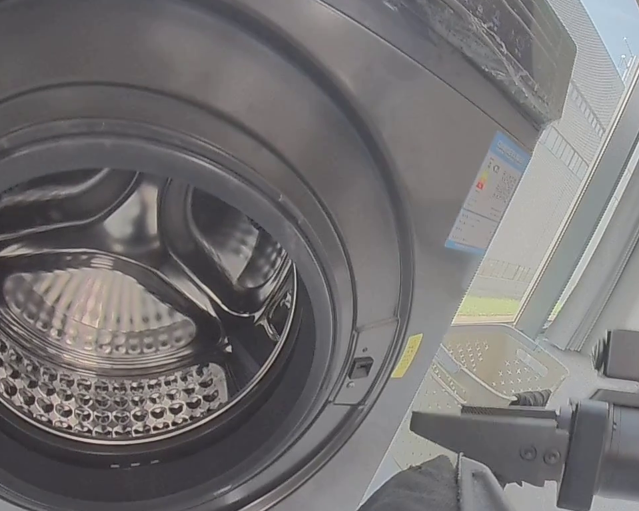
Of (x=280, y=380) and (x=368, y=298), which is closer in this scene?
(x=368, y=298)

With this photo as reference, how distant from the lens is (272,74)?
0.599ft

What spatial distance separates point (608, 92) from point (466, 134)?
1.78 metres

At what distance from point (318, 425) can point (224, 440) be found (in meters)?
0.10

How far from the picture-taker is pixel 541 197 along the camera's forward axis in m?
1.40

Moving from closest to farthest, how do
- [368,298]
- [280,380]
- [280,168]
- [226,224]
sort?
1. [280,168]
2. [368,298]
3. [280,380]
4. [226,224]

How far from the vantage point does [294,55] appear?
17.9cm

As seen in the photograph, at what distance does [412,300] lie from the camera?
1.004 ft

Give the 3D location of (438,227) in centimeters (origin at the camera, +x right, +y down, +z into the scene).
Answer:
(9.8, -2.4, 27.8)

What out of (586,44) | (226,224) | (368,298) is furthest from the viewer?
(586,44)

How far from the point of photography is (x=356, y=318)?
29.7cm

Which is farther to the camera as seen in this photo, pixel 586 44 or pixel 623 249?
pixel 623 249

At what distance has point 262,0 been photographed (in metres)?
0.16

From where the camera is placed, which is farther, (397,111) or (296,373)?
(296,373)

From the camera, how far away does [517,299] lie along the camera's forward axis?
69.01 inches

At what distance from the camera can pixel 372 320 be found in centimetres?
30.4

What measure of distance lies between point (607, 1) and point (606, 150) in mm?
788

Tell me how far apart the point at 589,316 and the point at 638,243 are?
56.8 centimetres

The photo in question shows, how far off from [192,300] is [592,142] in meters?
1.89

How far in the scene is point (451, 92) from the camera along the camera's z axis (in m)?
0.22

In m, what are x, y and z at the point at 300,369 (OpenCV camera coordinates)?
(-0.020, 0.104, 0.319)

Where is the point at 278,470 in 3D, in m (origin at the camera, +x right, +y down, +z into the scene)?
(-0.055, 0.221, 0.337)

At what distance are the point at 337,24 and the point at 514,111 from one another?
0.553ft
